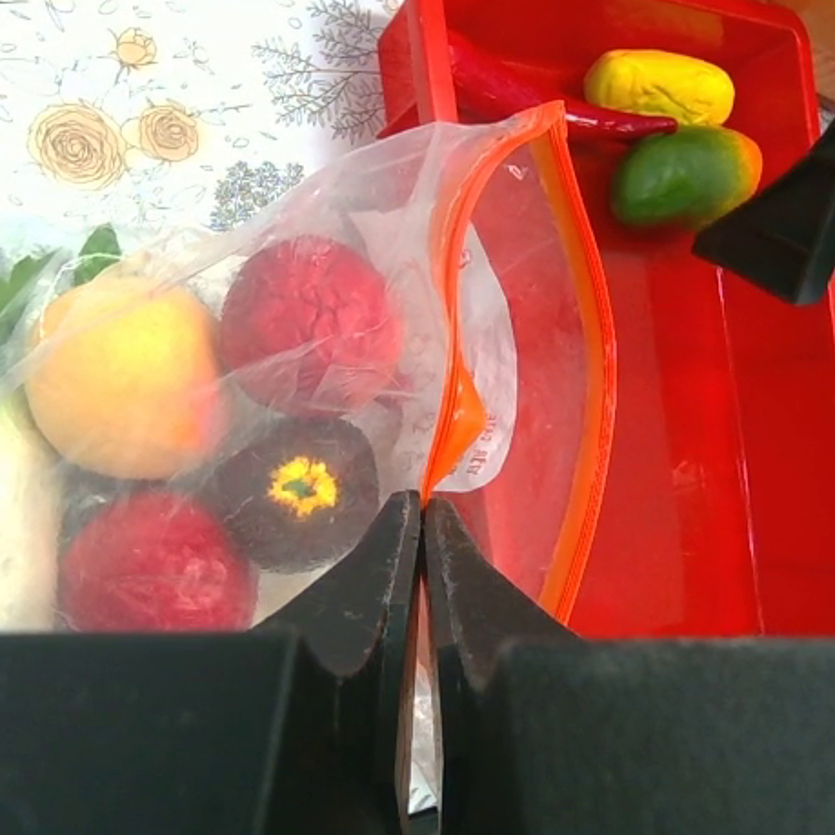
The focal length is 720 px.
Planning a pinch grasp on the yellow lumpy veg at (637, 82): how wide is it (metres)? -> 0.037 m
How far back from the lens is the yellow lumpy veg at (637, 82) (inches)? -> 16.3 in
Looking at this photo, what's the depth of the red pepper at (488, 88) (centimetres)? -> 38.2 cm
